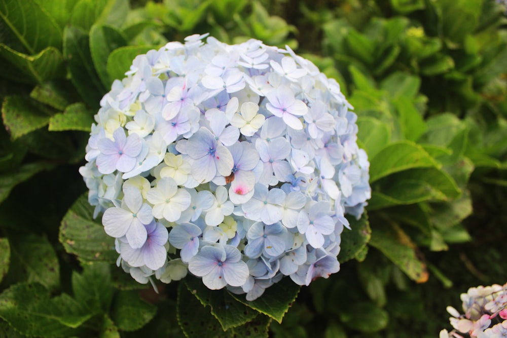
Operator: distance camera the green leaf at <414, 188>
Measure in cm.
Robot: 44.6 centimetres
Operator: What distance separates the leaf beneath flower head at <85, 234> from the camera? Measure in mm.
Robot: 367 millimetres
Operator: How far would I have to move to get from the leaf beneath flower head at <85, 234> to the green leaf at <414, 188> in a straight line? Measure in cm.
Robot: 25.4 centimetres
